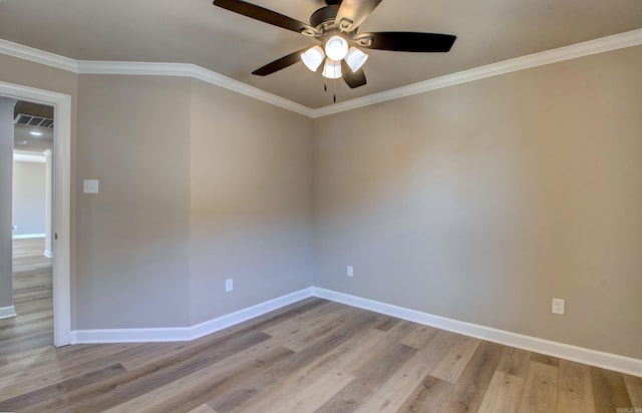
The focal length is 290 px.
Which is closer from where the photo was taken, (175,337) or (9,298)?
(175,337)

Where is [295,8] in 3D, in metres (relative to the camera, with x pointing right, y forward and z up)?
(-0.16, 1.84, 1.24)

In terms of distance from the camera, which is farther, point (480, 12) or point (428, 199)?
point (428, 199)

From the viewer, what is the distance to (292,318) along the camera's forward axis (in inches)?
126

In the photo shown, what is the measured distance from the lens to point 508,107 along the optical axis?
2568mm

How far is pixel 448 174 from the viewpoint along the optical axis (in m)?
2.87

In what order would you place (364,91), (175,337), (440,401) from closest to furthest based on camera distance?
(440,401) → (175,337) → (364,91)

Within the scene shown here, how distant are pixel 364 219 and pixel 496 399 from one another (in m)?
2.02

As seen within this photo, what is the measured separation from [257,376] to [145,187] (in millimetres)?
1845

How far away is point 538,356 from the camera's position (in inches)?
93.7

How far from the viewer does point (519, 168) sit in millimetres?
2520

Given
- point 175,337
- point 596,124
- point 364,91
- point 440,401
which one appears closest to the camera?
point 440,401

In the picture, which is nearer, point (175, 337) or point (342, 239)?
point (175, 337)

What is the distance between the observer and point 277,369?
222 centimetres

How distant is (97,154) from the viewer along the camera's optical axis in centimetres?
257

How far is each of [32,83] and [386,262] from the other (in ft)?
11.6

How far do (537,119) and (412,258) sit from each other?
1.65 metres

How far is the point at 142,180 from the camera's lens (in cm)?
262

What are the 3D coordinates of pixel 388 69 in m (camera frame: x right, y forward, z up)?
(0.62, 2.68, 1.24)

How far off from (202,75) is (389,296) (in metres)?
2.95

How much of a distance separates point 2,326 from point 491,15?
5050 millimetres

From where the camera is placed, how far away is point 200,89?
2746 mm

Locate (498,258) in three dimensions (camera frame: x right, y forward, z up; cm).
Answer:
(157, 262, -46)
